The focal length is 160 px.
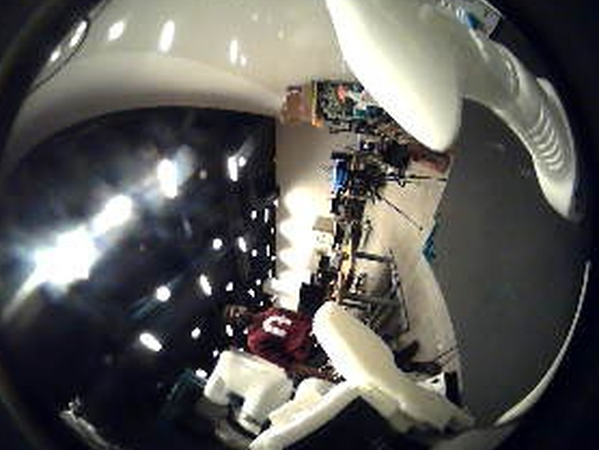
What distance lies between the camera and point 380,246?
2.975m

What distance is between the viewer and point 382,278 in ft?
8.193

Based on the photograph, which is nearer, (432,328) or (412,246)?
(432,328)

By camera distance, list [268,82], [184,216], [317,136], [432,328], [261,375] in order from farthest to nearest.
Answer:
1. [317,136]
2. [184,216]
3. [268,82]
4. [432,328]
5. [261,375]

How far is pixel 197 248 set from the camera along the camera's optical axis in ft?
10.546

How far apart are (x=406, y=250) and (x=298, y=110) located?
2.228 m

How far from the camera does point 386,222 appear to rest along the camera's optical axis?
289.2 cm

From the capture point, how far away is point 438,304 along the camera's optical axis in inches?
42.31

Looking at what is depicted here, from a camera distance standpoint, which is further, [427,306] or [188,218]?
[188,218]

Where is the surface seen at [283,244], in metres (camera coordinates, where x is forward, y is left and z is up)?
(6.087, 0.599, -0.724)

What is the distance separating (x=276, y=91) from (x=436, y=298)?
10.364 ft

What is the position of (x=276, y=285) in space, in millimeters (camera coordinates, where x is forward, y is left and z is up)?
(6289, 894, -2408)

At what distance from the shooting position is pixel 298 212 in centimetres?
547.5

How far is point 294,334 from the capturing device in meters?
0.996

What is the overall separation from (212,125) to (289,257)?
4.852m

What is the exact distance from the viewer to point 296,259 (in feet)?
19.677

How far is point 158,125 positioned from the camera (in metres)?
1.884

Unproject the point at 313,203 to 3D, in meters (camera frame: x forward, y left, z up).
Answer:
(5.168, -0.445, 0.682)

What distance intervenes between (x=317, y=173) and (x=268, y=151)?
5.454ft

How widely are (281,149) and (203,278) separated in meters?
4.334

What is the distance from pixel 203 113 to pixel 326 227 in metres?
4.465

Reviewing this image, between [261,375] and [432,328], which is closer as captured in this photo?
[261,375]

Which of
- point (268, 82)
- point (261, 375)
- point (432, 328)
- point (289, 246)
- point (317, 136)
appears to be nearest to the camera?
point (261, 375)
